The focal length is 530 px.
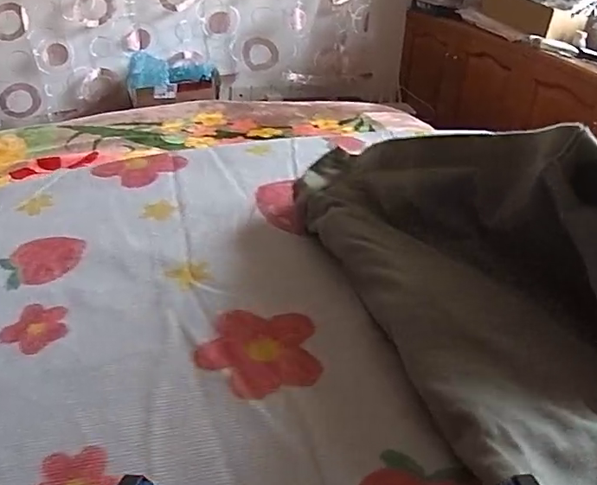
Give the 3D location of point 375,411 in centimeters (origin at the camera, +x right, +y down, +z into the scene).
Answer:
(2.8, 6.2, 18.8)

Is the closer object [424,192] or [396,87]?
[424,192]

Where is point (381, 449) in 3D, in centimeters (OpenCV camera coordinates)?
(2.8, 7.1, 17.2)

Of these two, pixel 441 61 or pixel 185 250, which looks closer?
pixel 185 250

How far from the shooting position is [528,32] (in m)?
1.543

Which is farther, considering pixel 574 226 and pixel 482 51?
pixel 482 51

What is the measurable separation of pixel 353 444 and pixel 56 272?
0.559 ft

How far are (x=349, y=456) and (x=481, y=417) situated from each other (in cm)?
4.9

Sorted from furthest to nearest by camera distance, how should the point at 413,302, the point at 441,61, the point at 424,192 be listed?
the point at 441,61 → the point at 424,192 → the point at 413,302

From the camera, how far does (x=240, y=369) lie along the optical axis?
0.202 m

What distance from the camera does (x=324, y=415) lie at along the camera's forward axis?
0.606 feet

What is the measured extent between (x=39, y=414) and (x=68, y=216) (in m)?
0.151

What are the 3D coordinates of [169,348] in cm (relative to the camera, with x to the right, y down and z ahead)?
(-5.3, 4.2, 20.9)

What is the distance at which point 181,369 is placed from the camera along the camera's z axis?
0.656 ft

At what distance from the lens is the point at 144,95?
1732mm

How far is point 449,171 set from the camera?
25.7cm

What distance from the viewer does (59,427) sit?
17.1cm

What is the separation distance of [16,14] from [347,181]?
5.915ft

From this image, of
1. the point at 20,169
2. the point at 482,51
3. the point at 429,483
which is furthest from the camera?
the point at 482,51

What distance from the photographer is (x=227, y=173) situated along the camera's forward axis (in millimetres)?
349

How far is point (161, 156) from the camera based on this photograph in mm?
369

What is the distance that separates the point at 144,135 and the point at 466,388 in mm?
1100

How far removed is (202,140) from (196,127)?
83 millimetres
